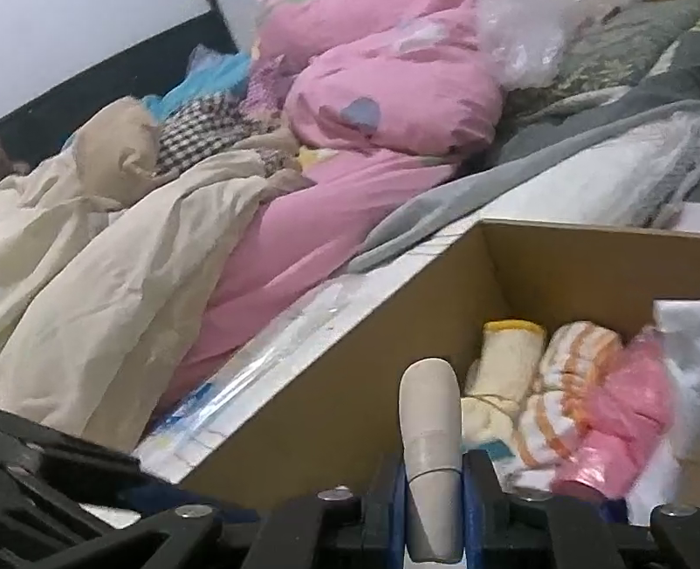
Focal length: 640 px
(1) How far is the spot at pixel column 625, row 65 from me, looking through this camera? A rough figure will do.
Solution: 685mm
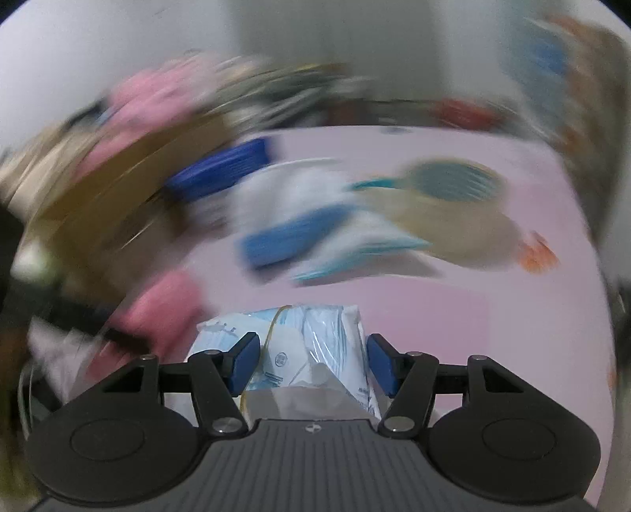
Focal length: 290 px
(2) How far is the spot at pixel column 383, row 149 from me, looking through this camera? A rough figure will do.
Solution: 416mm
